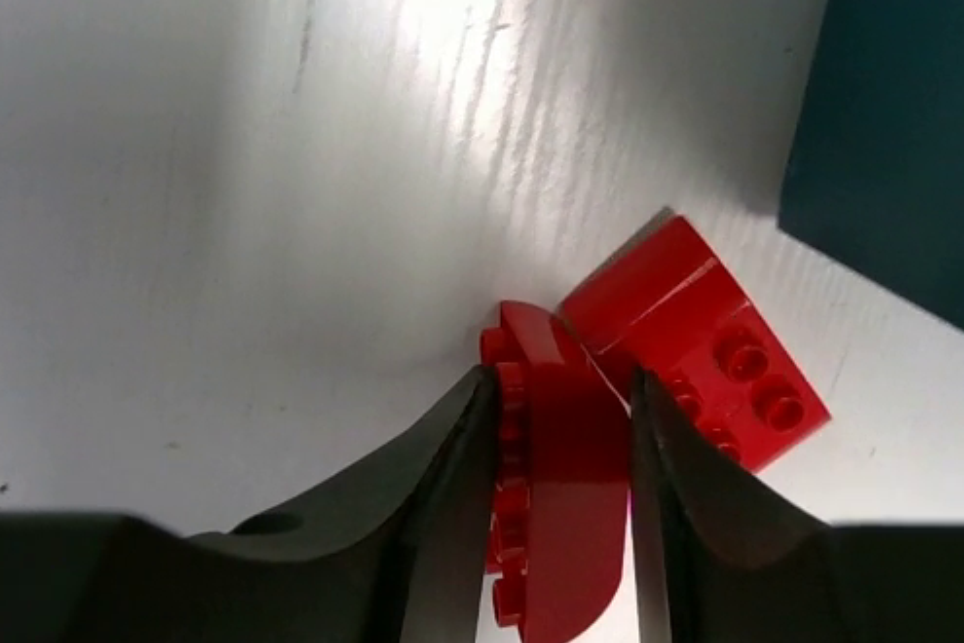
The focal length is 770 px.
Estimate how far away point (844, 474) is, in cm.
20.0
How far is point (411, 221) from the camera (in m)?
0.142
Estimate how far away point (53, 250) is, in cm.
12.5
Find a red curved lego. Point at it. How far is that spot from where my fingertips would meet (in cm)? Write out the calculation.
Where the fingertips would meet: at (564, 385), depth ≈ 14.9 cm
Red curved lego: at (559, 503), depth ≈ 13.6 cm
Forward = object depth − fingertip depth = 13.6 − 14.9 = -1.3 cm
Right of the fingertips ≈ 0.0 cm
Down from the fingertips ≈ 2.0 cm
Straight-line distance = √(forward² + right² + down²) = √((-1.3)² + 0.0² + 2.0²) = 2.4 cm
